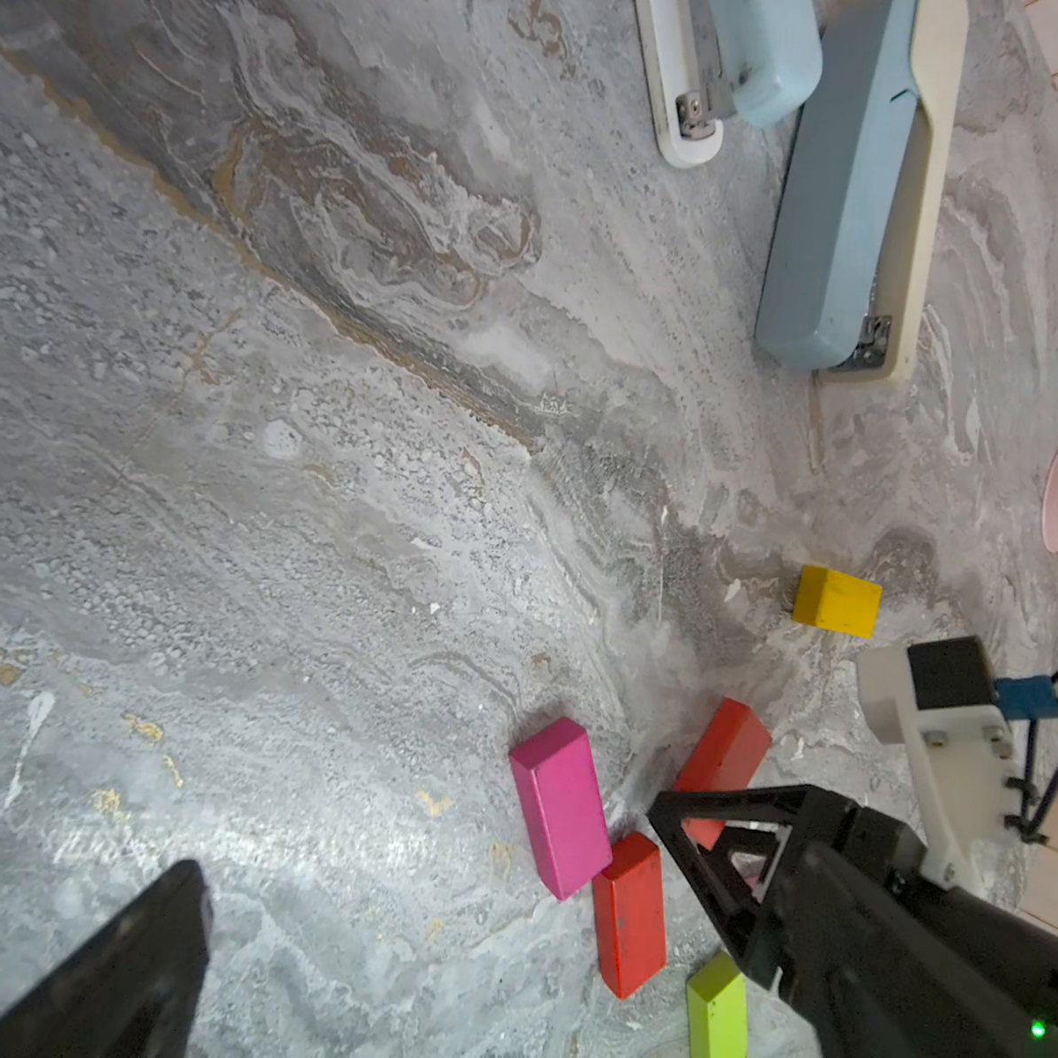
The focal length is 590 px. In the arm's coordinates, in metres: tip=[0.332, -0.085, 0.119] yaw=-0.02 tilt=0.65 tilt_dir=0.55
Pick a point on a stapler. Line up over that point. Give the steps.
Stapler: pixel (853, 200)
Going straight down, the gripper lands at: (319, 678)
Gap right in the picture ≈ 0.204 m
Gap up in the picture ≈ 0.155 m
Picture right, in the arm's axes = (cos(yaw), sin(yaw)) = (cos(-0.02), sin(-0.02)) = (1.000, -0.020)
Picture up, in the arm's axes = (-sin(yaw), cos(yaw)) = (0.020, 1.000)
Move = gap right · picture right + gap up · picture up = 0.204 · (1.000, -0.020) + 0.155 · (0.020, 1.000) = (0.207, 0.151) m
Goal = tip + move = (0.332, -0.085) + (0.207, 0.151) = (0.539, 0.066) m
Distance to move = √(0.207² + 0.151²) = 0.256 m
Lined up already (within 0.02 m)? 0.256 ≥ 0.02, so no
